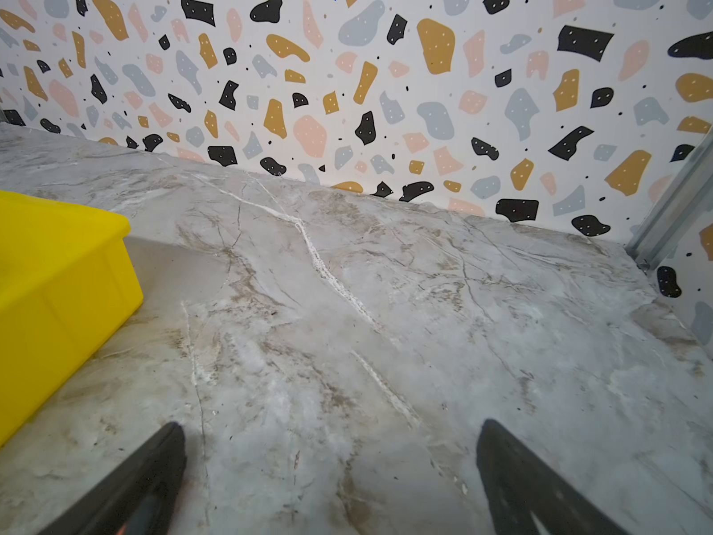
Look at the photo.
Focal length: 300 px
Pixel <210, 302> lies at roughly 26.3 centimetres from the camera.
Pixel <644, 499> lies at roughly 19.2 centimetres from the camera.
Pixel <564, 171> lies at roughly 43.3 centimetres from the camera.
